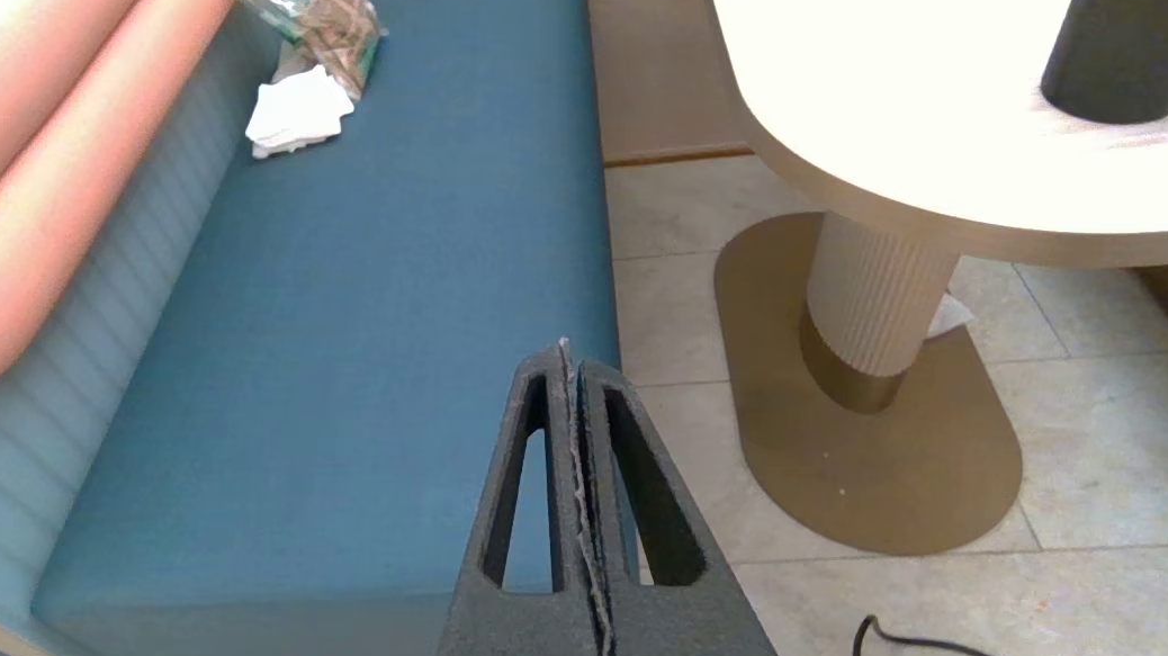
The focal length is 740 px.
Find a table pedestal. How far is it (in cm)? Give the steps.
Location: (874, 428)
Edge pixels: (739, 423), (973, 347)
Span in the image = sqrt((973 - 739)^2 + (423 - 347)^2) = 246 px
Physical span ≈ 38.1 cm
Distance = focal length * physical span / span in the image = 740 * 38.1 / 246 = 114.6 cm
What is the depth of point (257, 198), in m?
1.03
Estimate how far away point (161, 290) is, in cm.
93.1
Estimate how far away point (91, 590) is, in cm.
70.9
